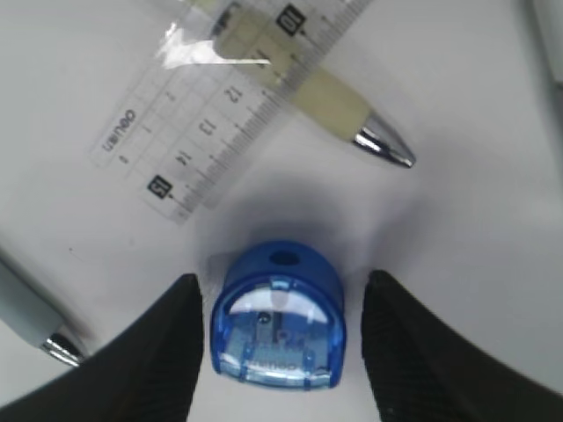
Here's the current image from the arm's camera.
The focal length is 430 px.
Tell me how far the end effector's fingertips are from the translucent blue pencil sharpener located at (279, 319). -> 1.1 centimetres
